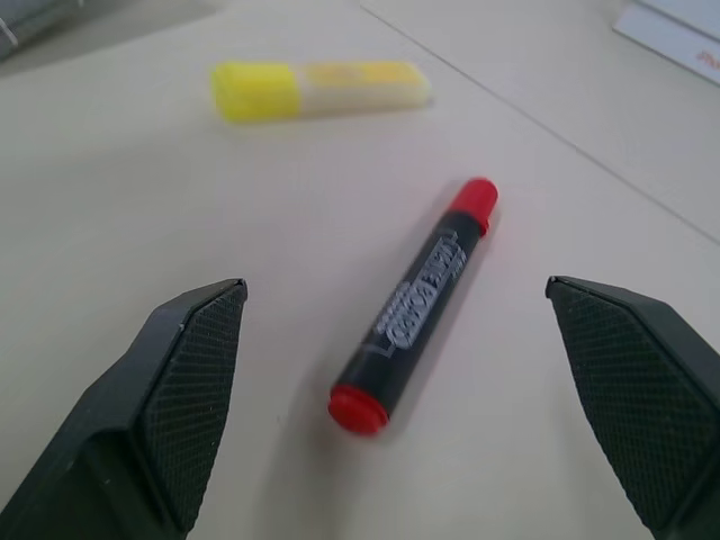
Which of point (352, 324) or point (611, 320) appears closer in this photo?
point (611, 320)

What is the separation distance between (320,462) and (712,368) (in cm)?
8.9

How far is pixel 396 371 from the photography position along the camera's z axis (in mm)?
129

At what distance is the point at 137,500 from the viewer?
0.060 metres

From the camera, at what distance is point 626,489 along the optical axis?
73 mm

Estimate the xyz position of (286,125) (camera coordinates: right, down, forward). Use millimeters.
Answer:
(-30, -65, 201)

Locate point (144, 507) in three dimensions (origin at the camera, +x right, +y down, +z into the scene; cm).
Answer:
(-2.9, 3.4, 6.1)

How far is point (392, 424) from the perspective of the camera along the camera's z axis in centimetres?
12.8

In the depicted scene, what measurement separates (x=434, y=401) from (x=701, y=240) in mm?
204

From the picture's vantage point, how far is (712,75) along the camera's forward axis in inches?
15.00

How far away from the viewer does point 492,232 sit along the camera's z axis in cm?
19.4

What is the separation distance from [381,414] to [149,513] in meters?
0.070

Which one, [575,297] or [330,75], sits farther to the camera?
[330,75]

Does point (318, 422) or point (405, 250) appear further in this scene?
point (405, 250)

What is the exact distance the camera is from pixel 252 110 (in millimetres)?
188

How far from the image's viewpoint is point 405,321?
0.139m

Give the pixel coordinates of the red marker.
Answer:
(413,305)

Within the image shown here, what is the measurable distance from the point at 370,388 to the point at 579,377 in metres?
0.054
